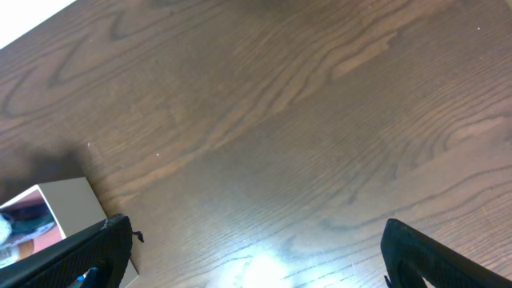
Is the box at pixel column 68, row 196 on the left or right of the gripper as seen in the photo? left
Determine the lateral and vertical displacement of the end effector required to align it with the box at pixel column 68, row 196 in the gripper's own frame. Move the gripper 28 centimeters left and 16 centimeters down.
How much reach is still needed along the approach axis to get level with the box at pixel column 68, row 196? 24 centimeters along the approach axis.
